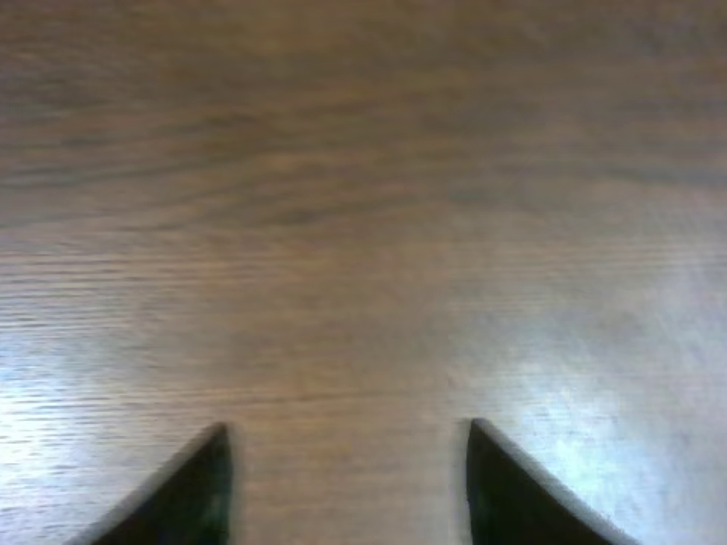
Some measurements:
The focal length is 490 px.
Depth-wise, the spot at pixel (644, 451) exceeds the spot at pixel (143, 309) by 3 cm.
In the real scene, the spot at pixel (208, 130) and the spot at pixel (494, 407) are separated by 13 cm, point to point.
The spot at pixel (494, 407) sits 17 cm from the camera.
From where the picture was taken, the spot at pixel (439, 418) is about 17 cm away.
